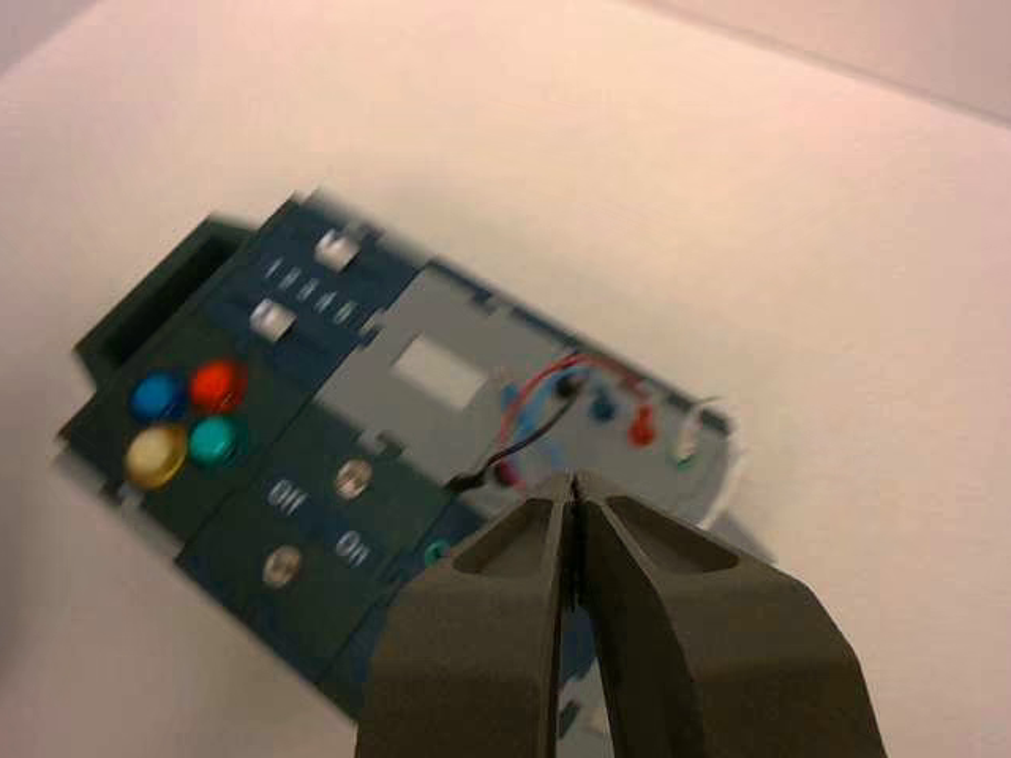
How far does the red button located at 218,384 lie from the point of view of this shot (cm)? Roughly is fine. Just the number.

36

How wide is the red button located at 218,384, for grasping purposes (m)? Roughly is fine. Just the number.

0.03

